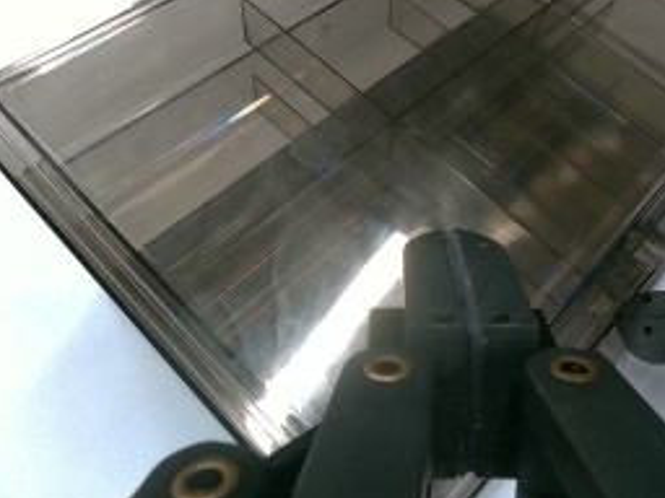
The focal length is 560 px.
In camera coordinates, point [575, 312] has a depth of 0.114m.
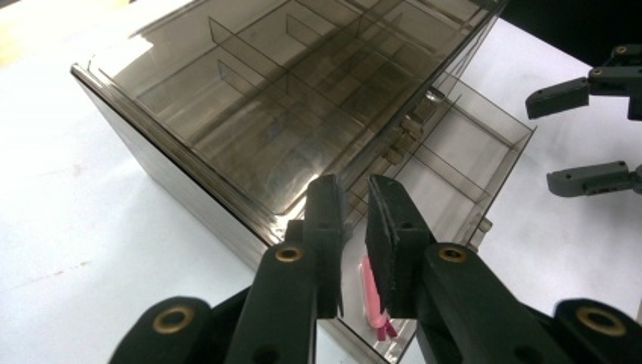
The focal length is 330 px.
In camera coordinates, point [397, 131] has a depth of 0.171m.
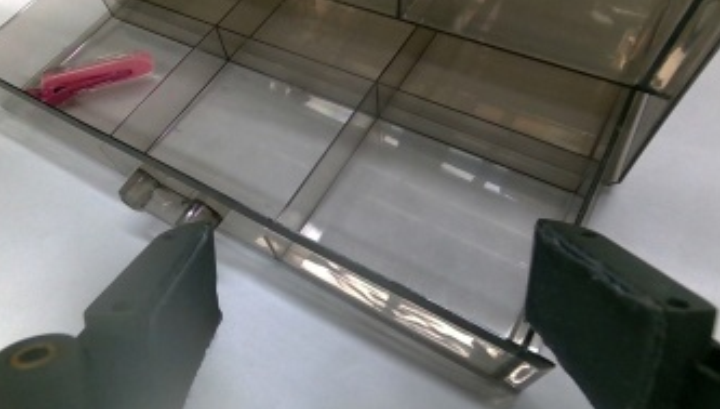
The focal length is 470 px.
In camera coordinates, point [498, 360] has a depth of 0.120m.
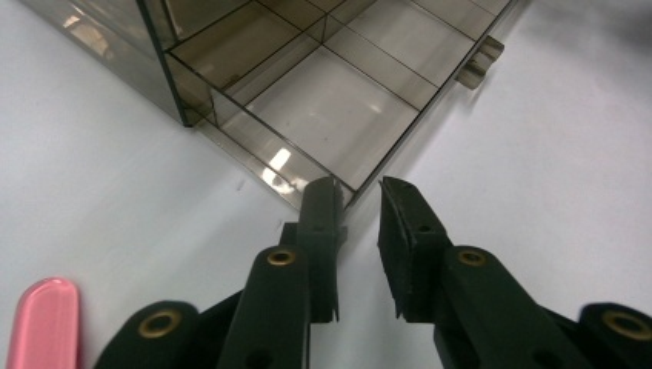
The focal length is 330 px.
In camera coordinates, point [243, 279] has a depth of 0.118m.
